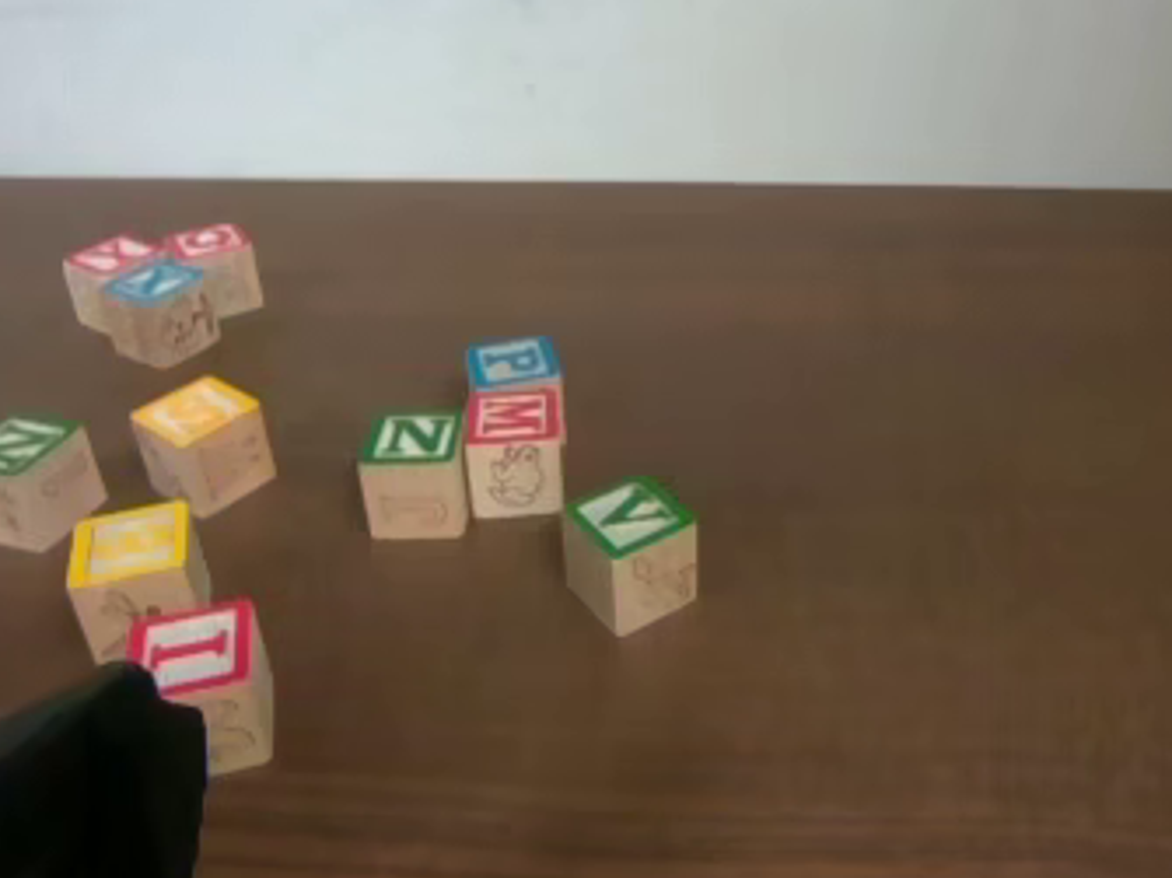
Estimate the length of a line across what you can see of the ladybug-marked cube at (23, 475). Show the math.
Real span ≈ 4.2 cm
Edges: (1, 424), (52, 543)
Span in the image = √((52 - 1)² + (543 - 424)²) = 129 px
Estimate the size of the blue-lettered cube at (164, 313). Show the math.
Real span ≈ 4.2 cm
Edges: (106, 330), (207, 301)
Span in the image = √((207 - 106)² + (330 - 301)²) = 105 px
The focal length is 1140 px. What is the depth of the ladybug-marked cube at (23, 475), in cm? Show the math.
Depth = focal length · real span / span in the image = 1140 · 4.2 / 129 = 37.1 cm
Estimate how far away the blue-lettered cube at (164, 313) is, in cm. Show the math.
Depth = focal length · real span / span in the image = 1140 · 4.2 / 105 = 45.6 cm
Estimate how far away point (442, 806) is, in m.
0.281
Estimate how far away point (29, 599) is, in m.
0.339
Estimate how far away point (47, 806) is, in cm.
7.4
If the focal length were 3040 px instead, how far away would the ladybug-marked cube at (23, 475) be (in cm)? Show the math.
Depth = focal length · real span / span in the image = 3040 · 4.2 / 129 = 99.0 cm
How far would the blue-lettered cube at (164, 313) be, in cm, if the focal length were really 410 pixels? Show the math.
Depth = focal length · real span / span in the image = 410 · 4.2 / 105 = 16.4 cm
